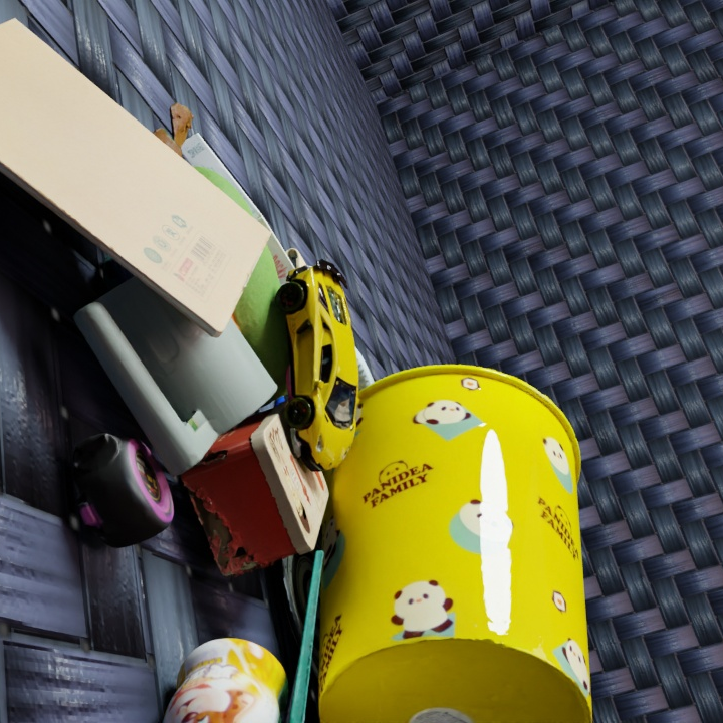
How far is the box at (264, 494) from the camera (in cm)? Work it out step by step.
Endpoints: (233, 429), (285, 558)
Physical size ~ 9.9 cm
Size in pixels = sqrt((285 - 233)**2 + (558 - 429)**2) = 139 px
Focal length ~ 920 px
Depth = focal length * physical size / size in pixels = 920 * 9.9 / 139 = 65.5 cm
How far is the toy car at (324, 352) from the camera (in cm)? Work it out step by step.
Endpoints: (316, 263), (328, 470)
Physical size ~ 15.2 cm
Size in pixels = sqrt((328 - 316)**2 + (470 - 263)**2) = 207 px
Depth = focal length * physical size / size in pixels = 920 * 15.2 / 207 = 67.6 cm
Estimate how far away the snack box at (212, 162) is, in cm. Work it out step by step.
Endpoints: (186, 138), (292, 270)
Physical size ~ 15.5 cm
Size in pixels = sqrt((292 - 186)**2 + (270 - 138)**2) = 169 px
Depth = focal length * physical size / size in pixels = 920 * 15.5 / 169 = 84.4 cm
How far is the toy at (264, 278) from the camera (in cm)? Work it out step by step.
Endpoints: (170, 107), (287, 390)
Physical size ~ 23.2 cm
Size in pixels = sqrt((287 - 170)**2 + (390 - 107)**2) = 306 px
Depth = focal length * physical size / size in pixels = 920 * 23.2 / 306 = 69.8 cm
